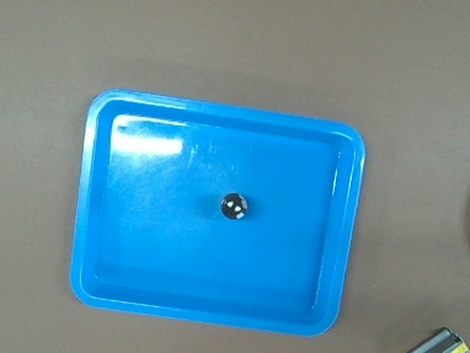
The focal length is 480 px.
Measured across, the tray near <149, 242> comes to 13.1 inches.
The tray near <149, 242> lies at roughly 23.8 inches from the camera.
